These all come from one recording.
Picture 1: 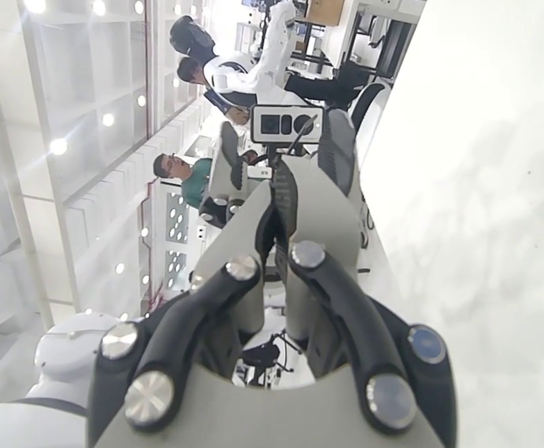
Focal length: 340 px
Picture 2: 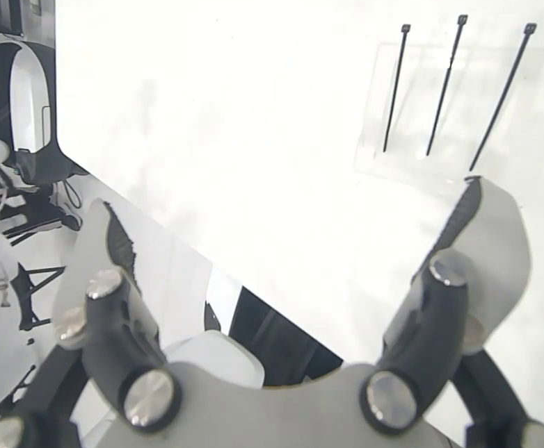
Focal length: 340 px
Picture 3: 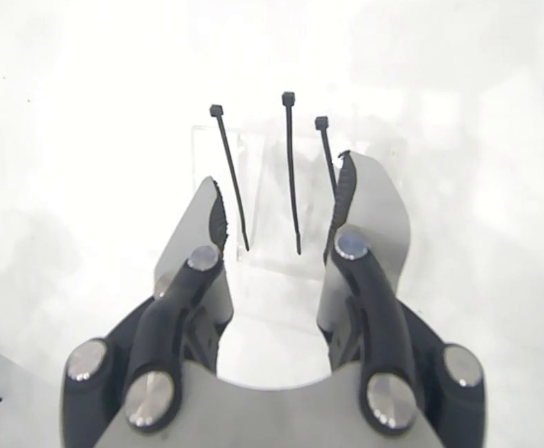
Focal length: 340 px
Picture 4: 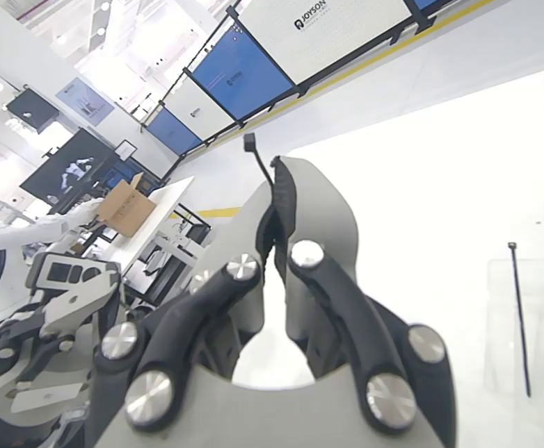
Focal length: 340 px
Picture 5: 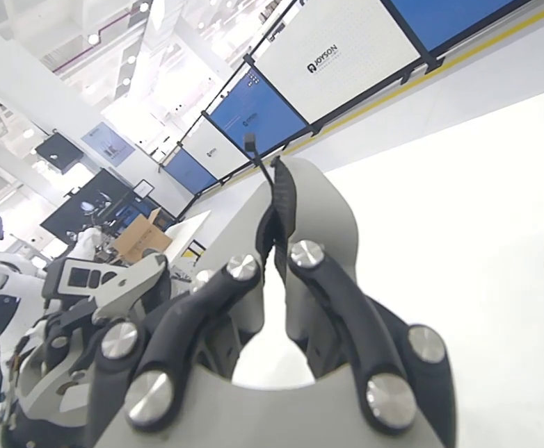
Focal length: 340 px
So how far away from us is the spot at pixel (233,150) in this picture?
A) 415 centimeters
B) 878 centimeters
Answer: A
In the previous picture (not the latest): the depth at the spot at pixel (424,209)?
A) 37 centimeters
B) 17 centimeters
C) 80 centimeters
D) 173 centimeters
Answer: A
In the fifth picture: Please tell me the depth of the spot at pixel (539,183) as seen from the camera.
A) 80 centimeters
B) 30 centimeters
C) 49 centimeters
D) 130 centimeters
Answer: B
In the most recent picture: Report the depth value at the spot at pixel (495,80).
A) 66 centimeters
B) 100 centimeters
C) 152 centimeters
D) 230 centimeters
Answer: C
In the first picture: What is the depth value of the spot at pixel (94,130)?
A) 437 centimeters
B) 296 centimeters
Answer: A
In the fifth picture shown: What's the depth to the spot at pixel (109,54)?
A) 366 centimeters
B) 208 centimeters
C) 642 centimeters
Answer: C
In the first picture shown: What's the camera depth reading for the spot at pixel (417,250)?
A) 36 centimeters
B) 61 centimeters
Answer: A
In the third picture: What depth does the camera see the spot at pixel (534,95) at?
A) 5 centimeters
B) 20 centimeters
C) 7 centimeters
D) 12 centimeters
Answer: D
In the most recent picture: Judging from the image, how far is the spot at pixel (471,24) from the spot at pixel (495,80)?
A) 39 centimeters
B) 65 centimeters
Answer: B
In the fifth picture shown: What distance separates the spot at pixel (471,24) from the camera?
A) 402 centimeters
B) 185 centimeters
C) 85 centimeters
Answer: B
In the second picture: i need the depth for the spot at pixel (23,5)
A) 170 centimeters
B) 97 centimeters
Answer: A
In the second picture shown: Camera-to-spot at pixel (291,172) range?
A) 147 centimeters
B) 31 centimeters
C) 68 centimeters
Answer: B
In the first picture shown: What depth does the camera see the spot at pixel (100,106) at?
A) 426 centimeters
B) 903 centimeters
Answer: A
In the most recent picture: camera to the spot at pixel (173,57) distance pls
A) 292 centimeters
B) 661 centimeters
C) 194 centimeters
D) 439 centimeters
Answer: B
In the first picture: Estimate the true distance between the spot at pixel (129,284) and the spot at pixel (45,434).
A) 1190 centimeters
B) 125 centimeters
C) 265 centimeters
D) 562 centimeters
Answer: D
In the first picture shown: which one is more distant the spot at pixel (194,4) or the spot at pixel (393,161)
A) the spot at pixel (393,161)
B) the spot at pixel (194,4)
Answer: B
